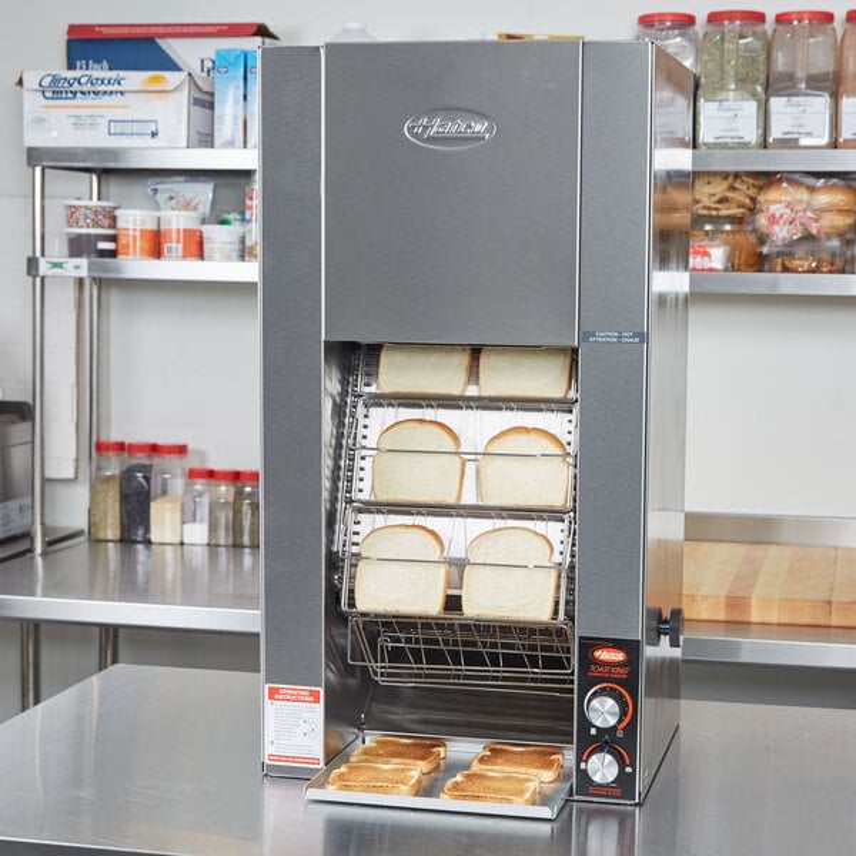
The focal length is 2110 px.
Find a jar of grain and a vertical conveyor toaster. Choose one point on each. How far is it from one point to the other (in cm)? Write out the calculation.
Jar of grain: at (732, 80), depth ≈ 352.6 cm
Vertical conveyor toaster: at (477, 276), depth ≈ 222.8 cm
Difference across the image ≈ 62.2 cm
Depth difference = 352.6 - 222.8 = 129.8 cm
Distance = √(difference across the image² + depth difference²) = √(62.2² + 129.8²) = 143.9 cm
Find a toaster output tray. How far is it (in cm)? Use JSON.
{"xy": [437, 781], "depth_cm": 228.9}
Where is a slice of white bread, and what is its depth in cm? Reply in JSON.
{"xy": [492, 788], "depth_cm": 223.8}
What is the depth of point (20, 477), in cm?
385.3
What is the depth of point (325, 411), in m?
2.28
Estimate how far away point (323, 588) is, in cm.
229.0
